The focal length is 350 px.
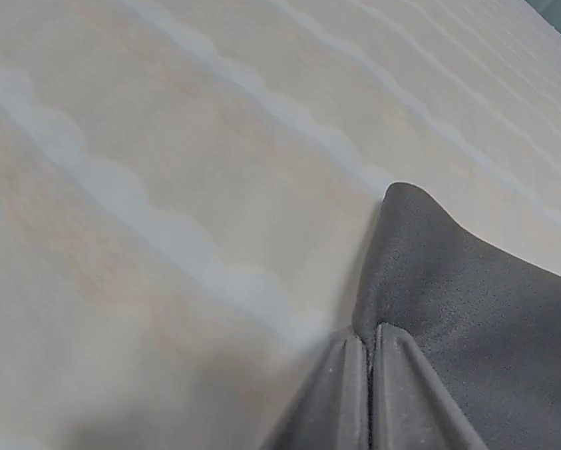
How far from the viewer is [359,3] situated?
0.23 m

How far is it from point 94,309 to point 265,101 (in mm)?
106

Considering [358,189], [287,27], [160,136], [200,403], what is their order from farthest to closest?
[287,27]
[358,189]
[160,136]
[200,403]

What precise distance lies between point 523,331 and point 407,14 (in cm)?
27.2

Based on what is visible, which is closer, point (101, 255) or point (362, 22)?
point (101, 255)

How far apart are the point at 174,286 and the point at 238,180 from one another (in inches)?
1.76

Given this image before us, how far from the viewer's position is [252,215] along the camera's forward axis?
0.13 metres

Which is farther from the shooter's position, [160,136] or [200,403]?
[160,136]

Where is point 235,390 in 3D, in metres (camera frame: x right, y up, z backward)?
(-0.014, -0.047, -0.100)

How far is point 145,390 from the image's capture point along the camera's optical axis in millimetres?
92

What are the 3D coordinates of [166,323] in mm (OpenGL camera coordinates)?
(-33, -28, -101)

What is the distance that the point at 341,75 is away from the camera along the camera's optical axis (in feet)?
0.59

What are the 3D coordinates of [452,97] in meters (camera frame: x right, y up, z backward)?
(0.124, 0.091, -0.218)

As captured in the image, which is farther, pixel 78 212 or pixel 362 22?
pixel 362 22

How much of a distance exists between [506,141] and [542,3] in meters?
1.41

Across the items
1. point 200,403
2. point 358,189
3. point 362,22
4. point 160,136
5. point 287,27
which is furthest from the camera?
point 362,22

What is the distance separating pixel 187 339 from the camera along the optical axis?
0.333 feet

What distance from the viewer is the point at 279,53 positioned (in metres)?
0.17

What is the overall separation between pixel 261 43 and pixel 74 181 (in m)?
0.11

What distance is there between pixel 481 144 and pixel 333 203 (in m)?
0.14

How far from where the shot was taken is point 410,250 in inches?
5.00

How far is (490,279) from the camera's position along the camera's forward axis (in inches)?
5.29

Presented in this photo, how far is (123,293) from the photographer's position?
101mm
